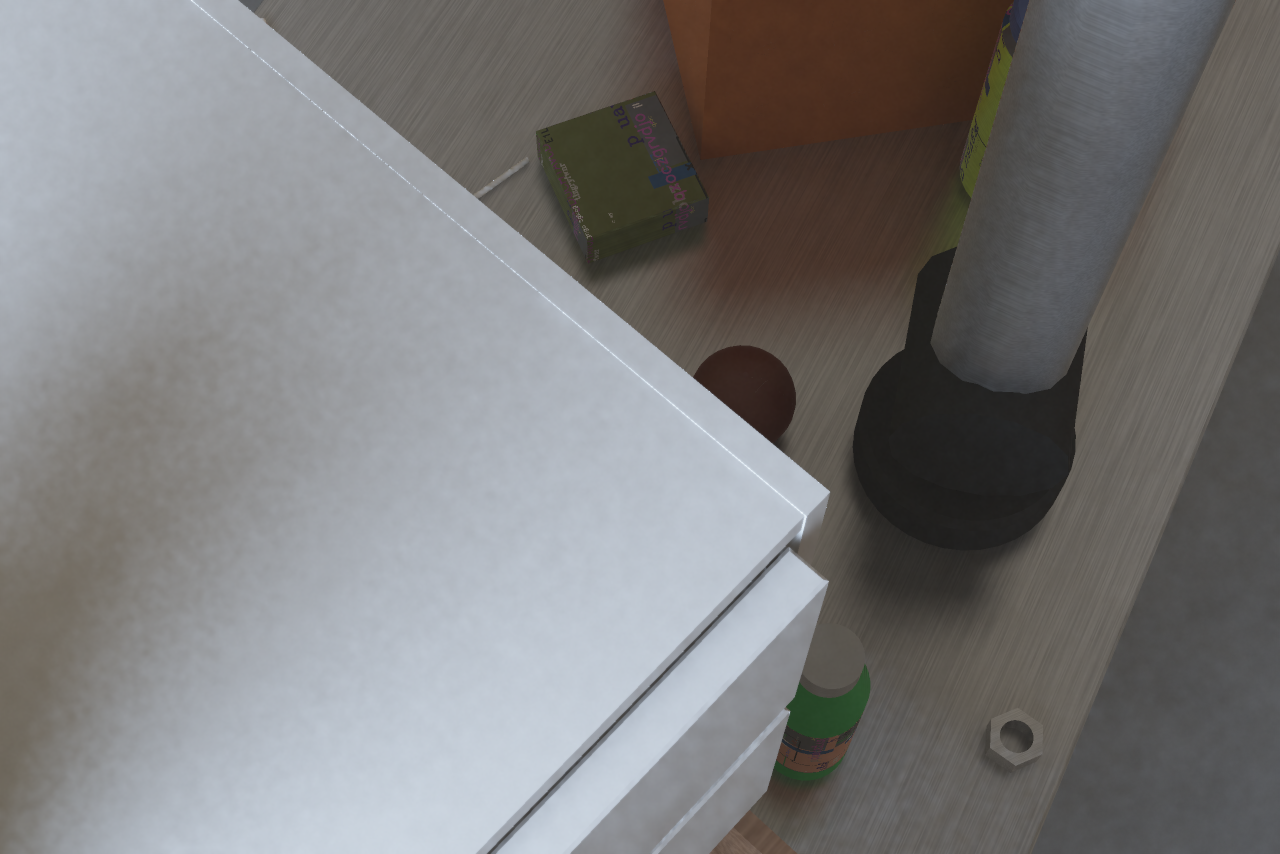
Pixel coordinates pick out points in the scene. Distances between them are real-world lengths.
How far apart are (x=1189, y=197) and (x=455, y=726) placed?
779mm

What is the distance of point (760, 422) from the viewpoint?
925 mm

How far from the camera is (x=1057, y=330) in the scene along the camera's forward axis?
0.776m

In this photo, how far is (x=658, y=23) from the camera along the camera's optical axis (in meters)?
1.089

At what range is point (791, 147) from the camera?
1051mm

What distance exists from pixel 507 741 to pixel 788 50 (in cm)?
66.0

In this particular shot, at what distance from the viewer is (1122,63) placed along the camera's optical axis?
0.606 m

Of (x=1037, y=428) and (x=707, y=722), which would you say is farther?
(x=1037, y=428)

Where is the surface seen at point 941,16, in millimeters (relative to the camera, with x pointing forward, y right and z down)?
(964, 161, -220)

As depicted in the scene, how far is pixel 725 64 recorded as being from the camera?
0.968 meters

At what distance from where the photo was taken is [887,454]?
0.929 meters

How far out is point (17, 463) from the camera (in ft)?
1.309

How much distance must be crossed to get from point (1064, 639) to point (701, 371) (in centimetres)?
23.2

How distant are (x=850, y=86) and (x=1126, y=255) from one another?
18.4 cm

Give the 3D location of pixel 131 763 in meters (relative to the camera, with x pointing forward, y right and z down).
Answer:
(0.370, -0.105, 0.069)

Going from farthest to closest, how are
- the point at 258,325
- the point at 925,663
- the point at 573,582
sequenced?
1. the point at 925,663
2. the point at 258,325
3. the point at 573,582

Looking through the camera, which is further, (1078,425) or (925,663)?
(1078,425)
